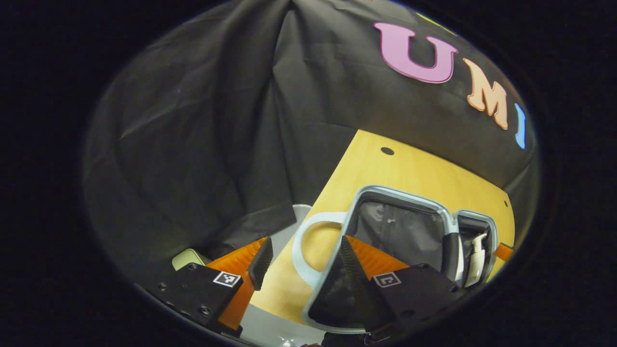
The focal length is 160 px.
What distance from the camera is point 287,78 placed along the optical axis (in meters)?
0.517

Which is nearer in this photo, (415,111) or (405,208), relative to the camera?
(405,208)

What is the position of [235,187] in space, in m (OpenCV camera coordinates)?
(-0.318, 0.056, 0.636)

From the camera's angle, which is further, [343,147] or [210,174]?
[343,147]

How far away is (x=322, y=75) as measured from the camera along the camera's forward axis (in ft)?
1.614

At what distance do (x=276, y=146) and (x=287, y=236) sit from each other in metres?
0.692

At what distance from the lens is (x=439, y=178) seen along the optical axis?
40.6 cm

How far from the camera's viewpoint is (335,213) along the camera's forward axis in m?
0.248

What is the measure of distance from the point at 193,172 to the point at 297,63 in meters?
0.607

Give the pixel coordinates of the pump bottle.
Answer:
(476, 257)

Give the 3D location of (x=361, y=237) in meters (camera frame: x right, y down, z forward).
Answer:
(0.090, 0.116, 0.229)

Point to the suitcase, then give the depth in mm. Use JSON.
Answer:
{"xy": [402, 195], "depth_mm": 261}

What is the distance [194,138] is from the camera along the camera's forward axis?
36.2 cm

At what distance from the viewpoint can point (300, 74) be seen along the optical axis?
50.4cm

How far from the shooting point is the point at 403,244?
202mm

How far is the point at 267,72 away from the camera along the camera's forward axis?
1.496 feet

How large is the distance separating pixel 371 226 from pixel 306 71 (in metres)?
0.645

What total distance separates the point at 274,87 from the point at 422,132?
0.656 m

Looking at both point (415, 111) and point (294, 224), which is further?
point (294, 224)
